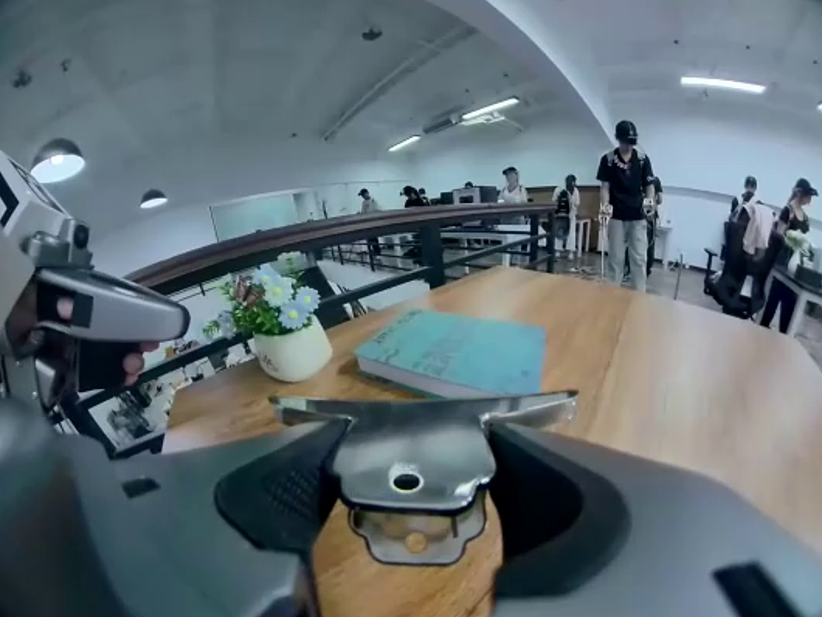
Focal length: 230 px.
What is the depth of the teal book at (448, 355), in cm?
31.9
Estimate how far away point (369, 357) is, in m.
0.313
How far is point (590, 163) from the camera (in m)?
3.291
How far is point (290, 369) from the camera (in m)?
0.314
